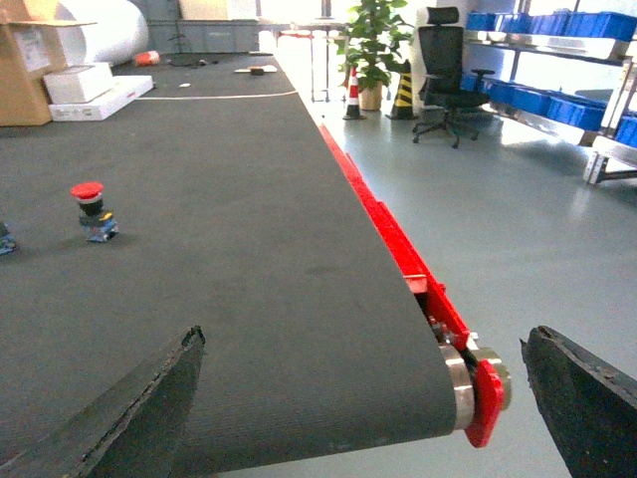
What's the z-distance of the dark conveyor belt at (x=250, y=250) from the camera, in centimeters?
about 56.0 centimeters
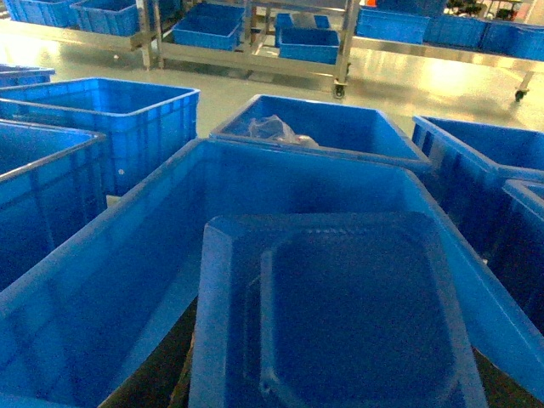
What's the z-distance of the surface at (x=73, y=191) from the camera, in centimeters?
about 44.4 centimeters
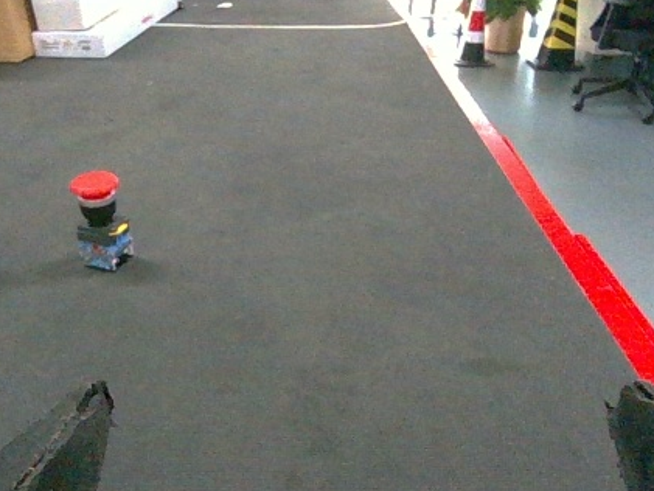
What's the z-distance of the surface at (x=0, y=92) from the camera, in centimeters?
about 98.1 centimeters
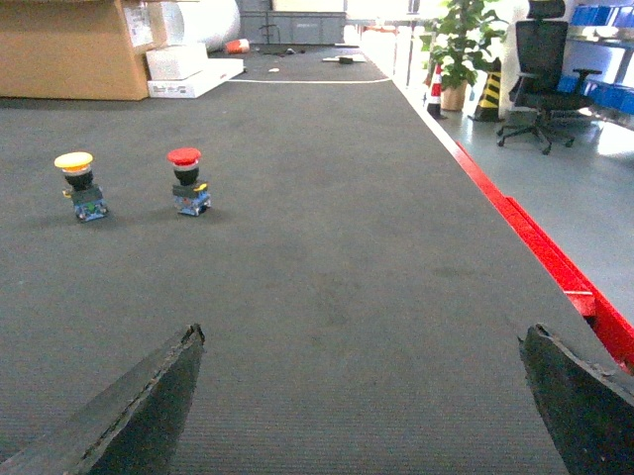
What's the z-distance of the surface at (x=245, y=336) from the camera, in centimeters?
about 32.9 centimeters
